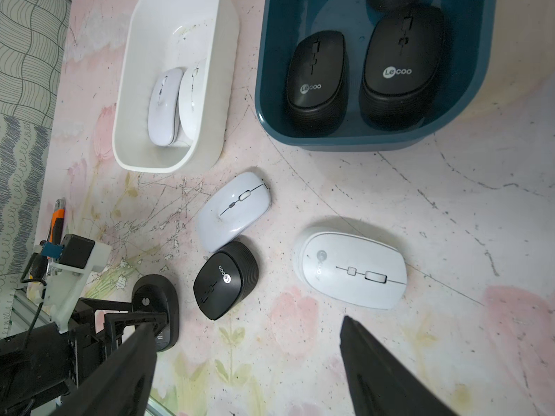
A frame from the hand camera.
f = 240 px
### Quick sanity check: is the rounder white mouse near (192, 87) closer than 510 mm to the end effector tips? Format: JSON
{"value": true}

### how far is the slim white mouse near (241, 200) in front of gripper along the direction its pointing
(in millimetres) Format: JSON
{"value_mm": 181}

